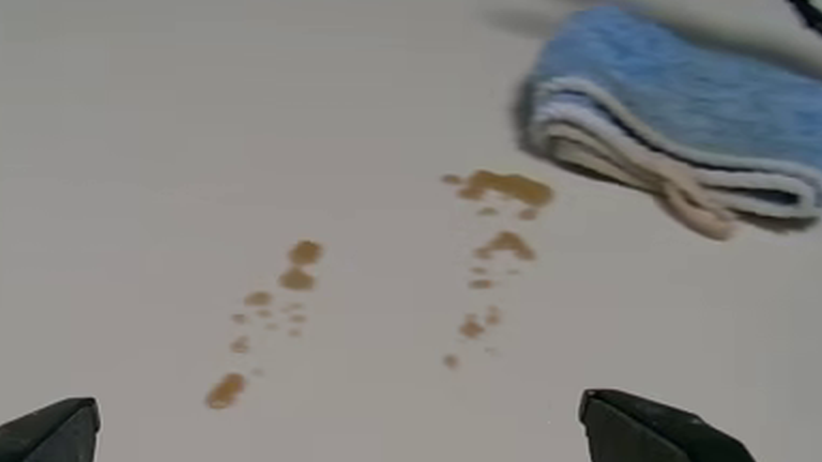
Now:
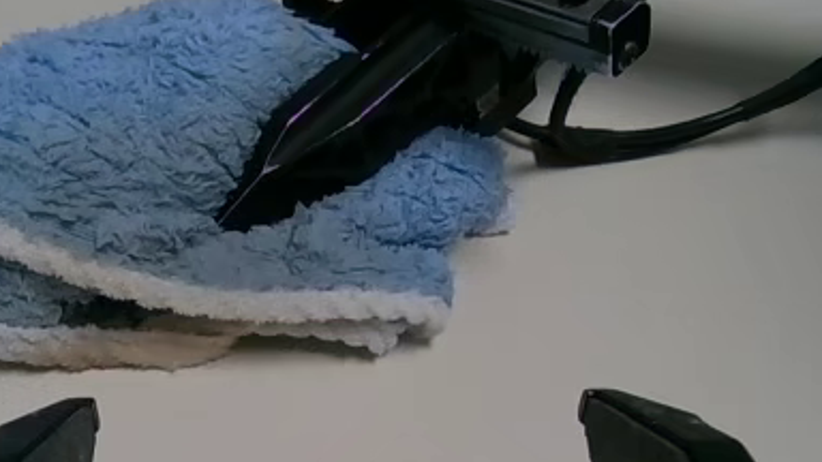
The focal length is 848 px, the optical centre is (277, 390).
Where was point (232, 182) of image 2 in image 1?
moved
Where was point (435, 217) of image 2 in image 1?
moved
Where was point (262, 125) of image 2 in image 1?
moved
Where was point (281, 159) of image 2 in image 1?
moved
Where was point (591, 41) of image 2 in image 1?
moved
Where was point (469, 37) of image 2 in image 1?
moved
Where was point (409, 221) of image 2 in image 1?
moved
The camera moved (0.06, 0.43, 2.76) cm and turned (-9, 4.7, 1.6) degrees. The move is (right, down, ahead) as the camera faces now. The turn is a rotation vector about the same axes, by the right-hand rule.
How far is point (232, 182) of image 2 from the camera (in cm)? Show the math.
Match in image 1: it moved, so can't triangulate
Depth by eye ~ 21.2 cm
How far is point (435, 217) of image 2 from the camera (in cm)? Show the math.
Match in image 1: it moved, so can't triangulate
Depth by eye ~ 22.7 cm
